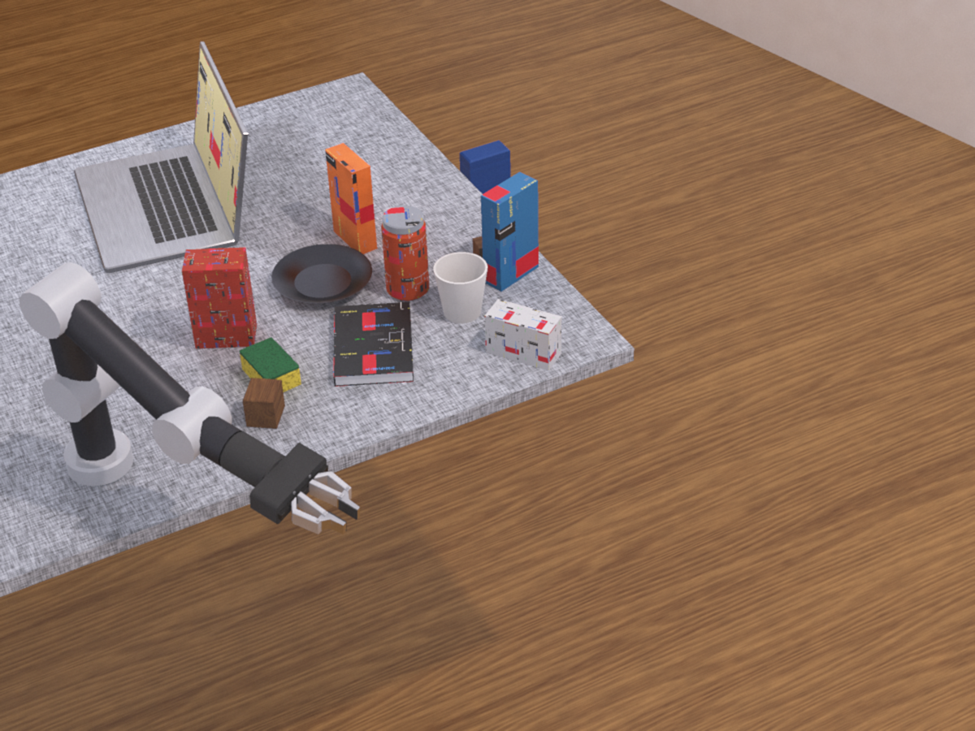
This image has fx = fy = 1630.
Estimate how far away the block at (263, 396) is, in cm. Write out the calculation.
Real size ≈ 7.4 cm
Edge pixels: (261, 427), (265, 379)
Size in the image = √((265 − 261)² + (427 − 379)²) = 48 px
Distance = focal length × real size / size in the image = 1630 × 7.4 / 48 = 251.3 cm
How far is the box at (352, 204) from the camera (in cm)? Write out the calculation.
Real size ≈ 18.1 cm
Edge pixels: (346, 145), (357, 249)
Size in the image = √((357 − 346)² + (249 − 145)²) = 105 px
Distance = focal length × real size / size in the image = 1630 × 18.1 / 105 = 281.0 cm
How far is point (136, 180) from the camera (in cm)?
301.9
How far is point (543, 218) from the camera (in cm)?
456.2
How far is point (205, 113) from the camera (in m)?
2.99
